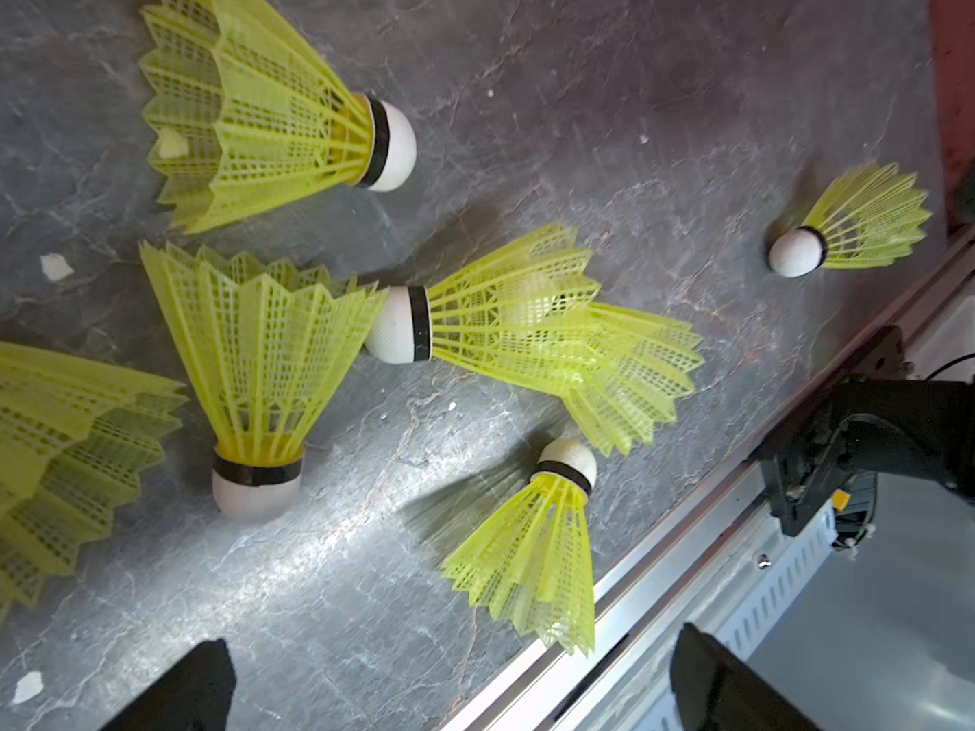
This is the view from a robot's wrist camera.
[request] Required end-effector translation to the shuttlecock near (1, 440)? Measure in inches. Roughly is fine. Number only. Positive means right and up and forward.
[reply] [-4, 2, 1]
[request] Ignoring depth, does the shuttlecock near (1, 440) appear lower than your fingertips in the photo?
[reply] no
